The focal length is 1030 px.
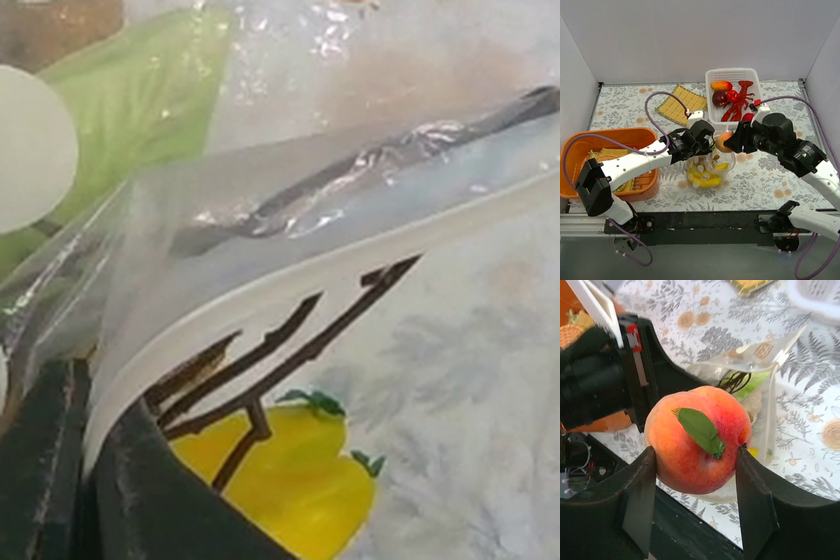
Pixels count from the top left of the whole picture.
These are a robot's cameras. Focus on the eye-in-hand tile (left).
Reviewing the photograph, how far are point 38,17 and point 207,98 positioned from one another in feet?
0.106

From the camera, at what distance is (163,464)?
102 mm

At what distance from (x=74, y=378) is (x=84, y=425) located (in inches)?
0.78

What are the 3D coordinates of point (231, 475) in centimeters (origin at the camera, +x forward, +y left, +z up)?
(21.9, 1.1, -4.1)

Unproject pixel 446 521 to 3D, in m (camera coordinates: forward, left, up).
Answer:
(0.388, -0.059, -0.088)

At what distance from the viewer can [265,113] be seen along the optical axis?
156 millimetres

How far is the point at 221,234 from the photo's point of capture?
0.136 meters

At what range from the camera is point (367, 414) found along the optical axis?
0.368 m

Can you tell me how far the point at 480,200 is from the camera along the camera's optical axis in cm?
13.0

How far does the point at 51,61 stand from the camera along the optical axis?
0.160 metres

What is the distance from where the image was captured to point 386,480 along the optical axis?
1.234 ft

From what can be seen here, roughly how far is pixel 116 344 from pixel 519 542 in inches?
12.08

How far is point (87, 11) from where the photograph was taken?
0.533ft

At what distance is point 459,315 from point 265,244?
25.2 cm

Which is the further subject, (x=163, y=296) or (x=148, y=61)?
(x=148, y=61)

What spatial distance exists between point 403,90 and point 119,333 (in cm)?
5.5

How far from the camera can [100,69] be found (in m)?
0.158

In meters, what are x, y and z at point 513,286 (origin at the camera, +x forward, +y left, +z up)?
(0.379, -0.080, -0.002)

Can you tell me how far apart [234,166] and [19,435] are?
55mm
